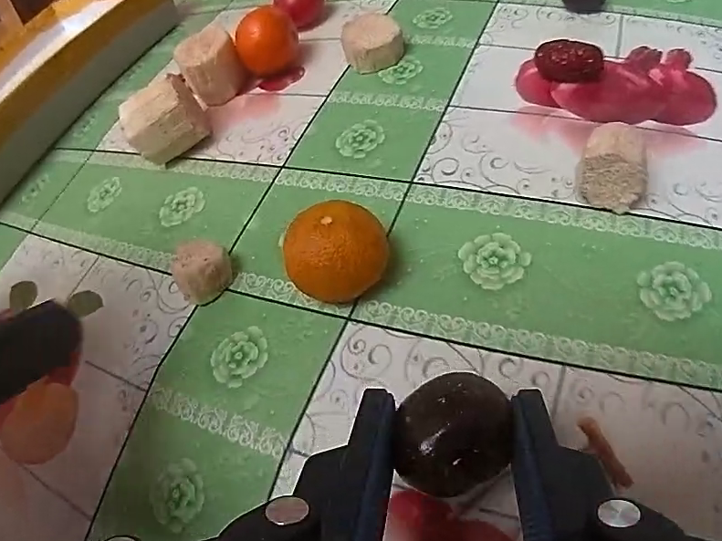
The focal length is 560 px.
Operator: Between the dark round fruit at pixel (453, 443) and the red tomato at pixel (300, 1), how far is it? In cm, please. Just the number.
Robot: 25.9
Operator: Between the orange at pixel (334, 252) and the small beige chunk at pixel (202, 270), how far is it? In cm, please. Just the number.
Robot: 5.3
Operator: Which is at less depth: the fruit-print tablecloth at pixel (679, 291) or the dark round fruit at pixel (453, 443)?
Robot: dark round fruit
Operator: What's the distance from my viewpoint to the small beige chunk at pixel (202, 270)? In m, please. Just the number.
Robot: 0.176
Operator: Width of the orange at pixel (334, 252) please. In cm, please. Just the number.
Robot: 3.3
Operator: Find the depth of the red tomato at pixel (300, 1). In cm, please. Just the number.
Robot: 27.7
